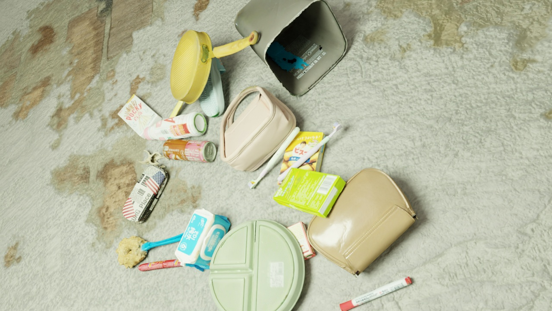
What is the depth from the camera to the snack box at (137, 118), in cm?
124.2
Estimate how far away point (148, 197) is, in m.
1.034
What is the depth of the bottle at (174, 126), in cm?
113.1
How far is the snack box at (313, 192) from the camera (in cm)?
82.2
